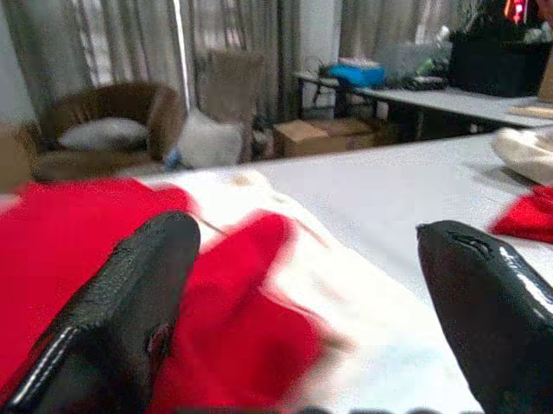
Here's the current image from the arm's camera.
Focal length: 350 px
The point at 149,331 appears at a camera distance of 7.0 centimetres.
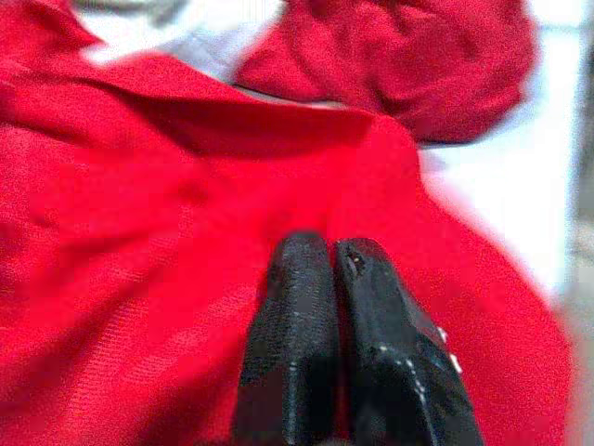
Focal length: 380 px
The point at 16,15 appears at a camera distance of 19.4 centimetres.
